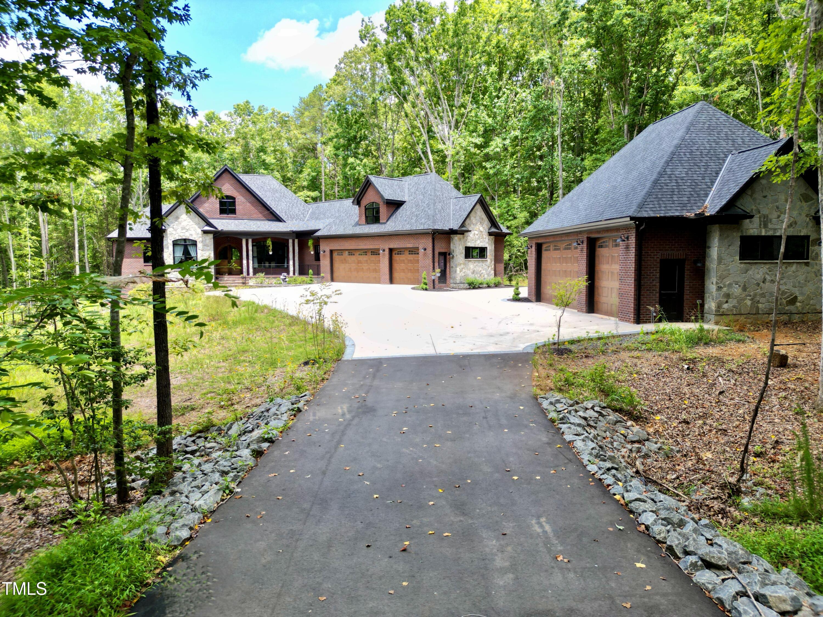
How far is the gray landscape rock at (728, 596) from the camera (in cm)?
319.9
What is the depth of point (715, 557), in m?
3.527
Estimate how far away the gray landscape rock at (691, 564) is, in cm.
352.3
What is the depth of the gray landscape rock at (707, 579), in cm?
335.5
